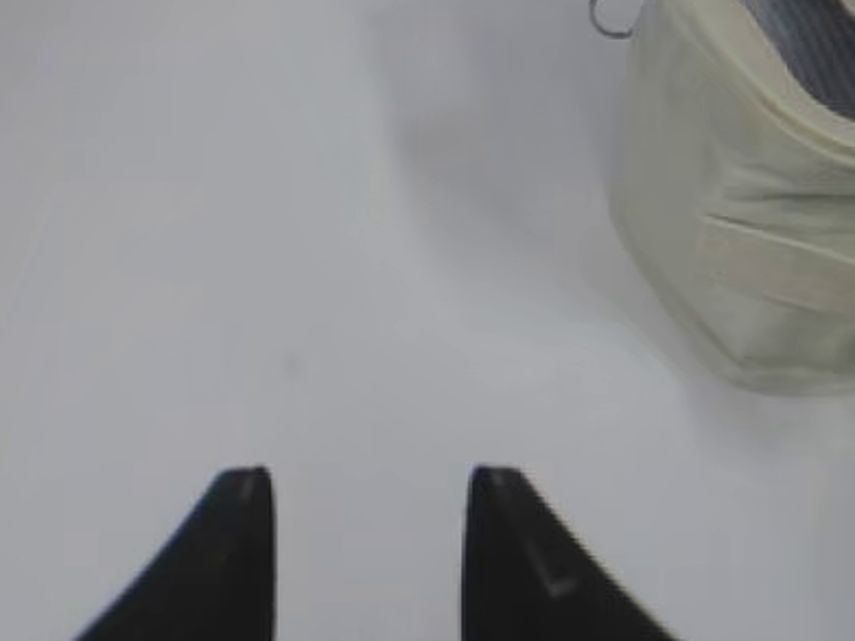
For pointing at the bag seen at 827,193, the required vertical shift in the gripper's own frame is down.
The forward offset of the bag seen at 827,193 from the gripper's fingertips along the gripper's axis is 10.1 inches.
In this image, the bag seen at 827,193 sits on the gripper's right.
